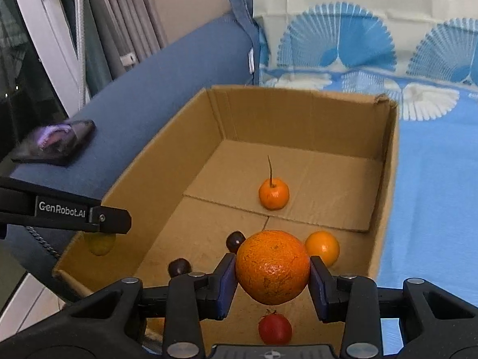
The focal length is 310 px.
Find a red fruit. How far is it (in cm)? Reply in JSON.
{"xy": [275, 329], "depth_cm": 25.5}
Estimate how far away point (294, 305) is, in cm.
29.6
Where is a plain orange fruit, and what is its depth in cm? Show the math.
Position in the image: (323, 246)
Opposite edges: (308, 236), (339, 256)
Span in the image = √((339 - 308)² + (256 - 236)²) = 37 px
Actual span ≈ 3.8 cm
Depth = focal length · actual span / span in the image = 310 · 3.8 / 37 = 31.8 cm
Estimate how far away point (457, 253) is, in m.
0.323
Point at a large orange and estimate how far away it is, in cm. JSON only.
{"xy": [271, 266], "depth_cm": 12.2}
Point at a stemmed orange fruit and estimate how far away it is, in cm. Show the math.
Position in the image: (273, 193)
Opposite edges: (263, 181), (289, 188)
Span in the image = √((289 - 263)² + (188 - 181)²) = 27 px
Actual span ≈ 3.3 cm
Depth = focal length · actual span / span in the image = 310 · 3.3 / 27 = 37.9 cm
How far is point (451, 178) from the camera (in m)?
0.404
